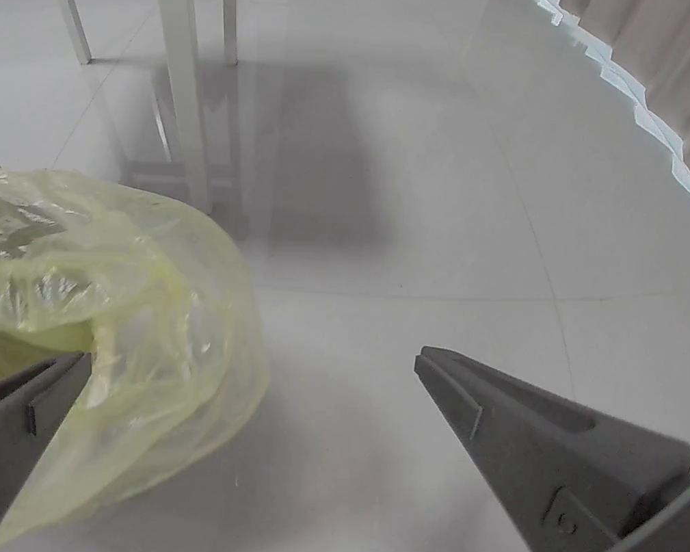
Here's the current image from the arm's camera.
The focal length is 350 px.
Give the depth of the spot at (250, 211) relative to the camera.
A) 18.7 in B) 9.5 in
A)
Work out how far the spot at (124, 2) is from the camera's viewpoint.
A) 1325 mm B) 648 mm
B)
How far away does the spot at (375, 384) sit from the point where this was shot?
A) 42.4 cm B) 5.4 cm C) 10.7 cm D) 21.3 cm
A)
